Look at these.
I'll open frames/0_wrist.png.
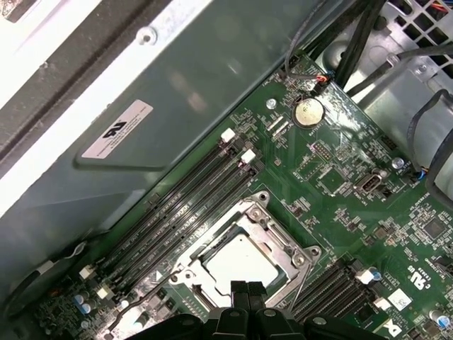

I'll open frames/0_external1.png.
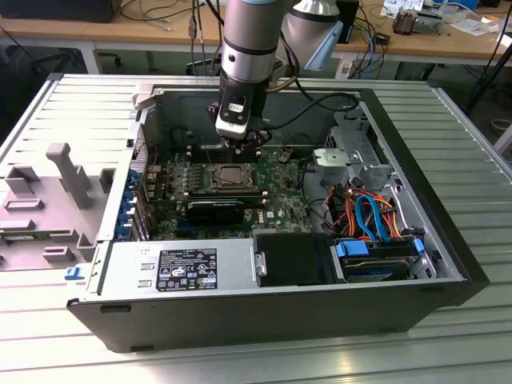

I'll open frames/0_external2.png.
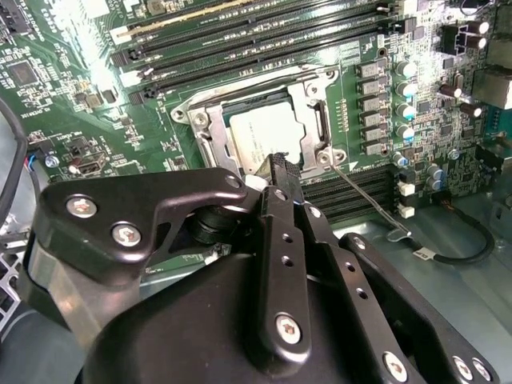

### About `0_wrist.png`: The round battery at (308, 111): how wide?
2.1cm

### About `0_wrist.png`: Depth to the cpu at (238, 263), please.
20.6cm

